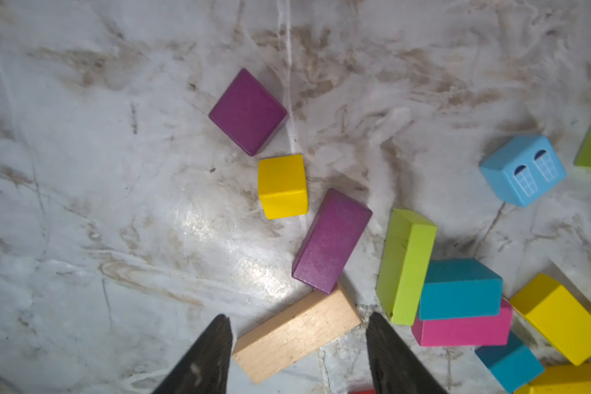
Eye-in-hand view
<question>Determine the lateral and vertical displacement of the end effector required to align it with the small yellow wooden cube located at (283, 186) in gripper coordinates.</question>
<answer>1.0 cm to the left and 2.7 cm up.</answer>
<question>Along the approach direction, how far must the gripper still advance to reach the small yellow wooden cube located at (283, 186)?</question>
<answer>6.4 cm.</answer>
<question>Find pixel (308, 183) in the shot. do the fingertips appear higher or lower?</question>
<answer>Lower.</answer>
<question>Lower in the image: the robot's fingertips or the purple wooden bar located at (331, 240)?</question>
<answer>The robot's fingertips.</answer>
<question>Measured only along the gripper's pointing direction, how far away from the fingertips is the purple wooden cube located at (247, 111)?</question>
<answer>6.1 cm.</answer>
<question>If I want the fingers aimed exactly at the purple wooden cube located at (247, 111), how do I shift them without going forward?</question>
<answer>2.6 cm to the left and 6.7 cm up.</answer>
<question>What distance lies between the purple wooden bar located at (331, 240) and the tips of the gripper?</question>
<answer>6.1 cm.</answer>
